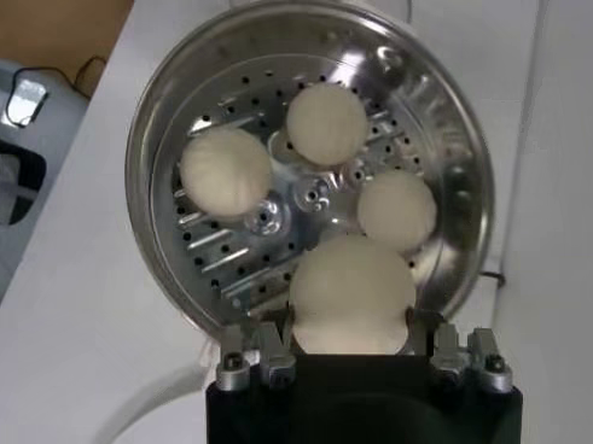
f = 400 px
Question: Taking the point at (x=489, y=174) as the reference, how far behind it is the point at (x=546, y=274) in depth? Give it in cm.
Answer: 16.1cm.

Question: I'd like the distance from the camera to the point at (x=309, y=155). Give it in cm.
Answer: 35.1cm.

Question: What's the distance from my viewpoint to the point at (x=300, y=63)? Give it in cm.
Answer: 38.4cm.

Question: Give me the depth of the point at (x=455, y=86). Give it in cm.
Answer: 33.3cm.

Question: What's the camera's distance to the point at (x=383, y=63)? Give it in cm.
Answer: 36.6cm.

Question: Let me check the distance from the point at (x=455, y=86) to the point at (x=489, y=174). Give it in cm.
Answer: 8.3cm.

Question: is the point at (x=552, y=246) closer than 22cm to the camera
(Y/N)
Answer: N.

